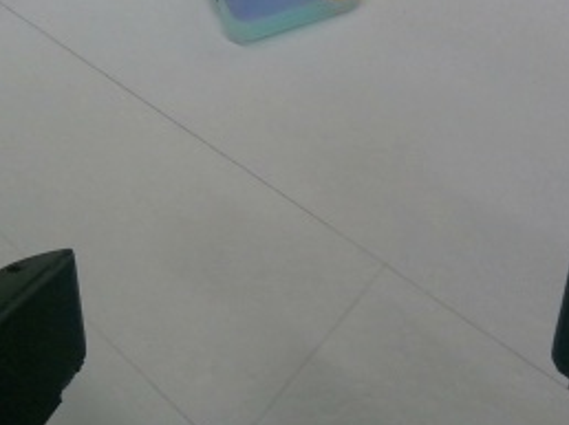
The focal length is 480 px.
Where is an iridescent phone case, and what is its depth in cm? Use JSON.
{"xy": [265, 5], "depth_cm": 24.7}
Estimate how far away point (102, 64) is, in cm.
25.3
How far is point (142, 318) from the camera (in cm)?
18.9
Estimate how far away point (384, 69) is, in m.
0.230
